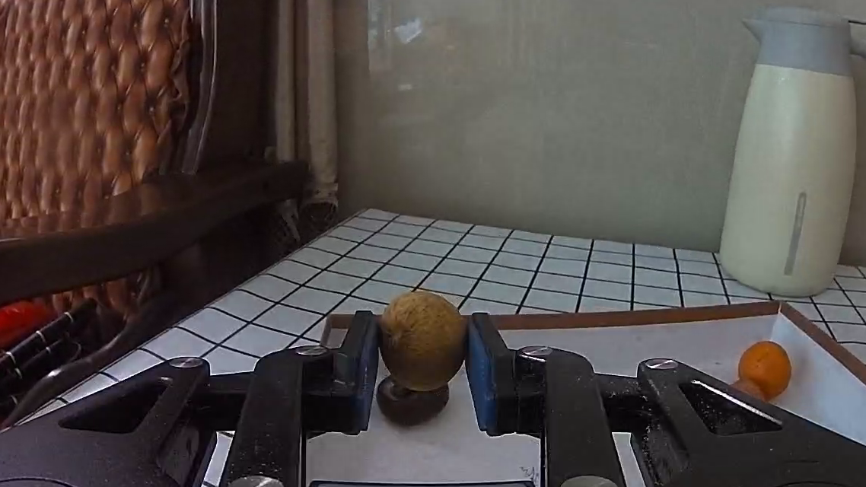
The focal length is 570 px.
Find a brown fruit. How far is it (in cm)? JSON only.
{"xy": [421, 324], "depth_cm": 13.6}
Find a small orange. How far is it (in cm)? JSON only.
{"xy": [763, 366], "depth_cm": 30.5}
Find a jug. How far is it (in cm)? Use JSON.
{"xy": [793, 170], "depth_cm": 44.1}
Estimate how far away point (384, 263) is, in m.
0.555
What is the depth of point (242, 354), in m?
0.379
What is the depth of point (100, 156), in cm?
61.1
